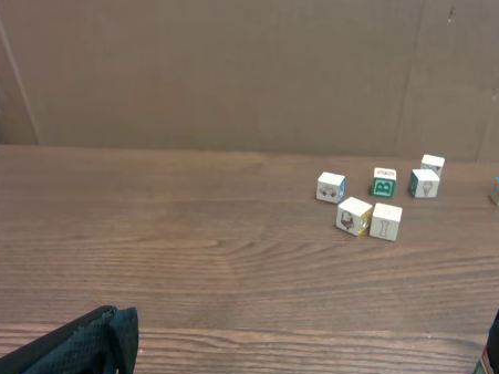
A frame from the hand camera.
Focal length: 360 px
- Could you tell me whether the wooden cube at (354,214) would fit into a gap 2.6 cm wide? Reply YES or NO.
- NO
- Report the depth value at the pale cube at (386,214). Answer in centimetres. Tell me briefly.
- The pale cube at (386,214) sits 40.4 cm from the camera.
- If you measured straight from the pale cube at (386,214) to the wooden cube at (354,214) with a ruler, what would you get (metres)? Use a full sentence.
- As the crow flies, the pale cube at (386,214) to the wooden cube at (354,214) is 0.036 m.
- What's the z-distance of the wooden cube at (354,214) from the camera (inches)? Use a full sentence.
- The z-distance from the camera to the wooden cube at (354,214) is 15.9 in.
